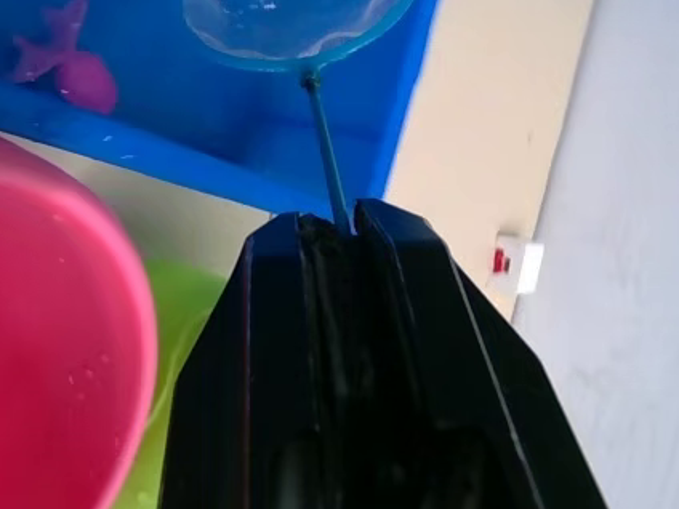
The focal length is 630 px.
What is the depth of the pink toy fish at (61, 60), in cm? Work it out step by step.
Actual span ≈ 2.6 cm
Edges: (12, 76), (89, 52)
Span in the image = sqrt((89 - 12)^2 + (76 - 52)^2) = 81 px
Depth = focal length * actual span / span in the image = 630 * 2.6 / 81 = 20.2 cm
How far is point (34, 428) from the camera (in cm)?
16.4
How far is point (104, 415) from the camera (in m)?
0.154
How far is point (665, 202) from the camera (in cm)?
58.2
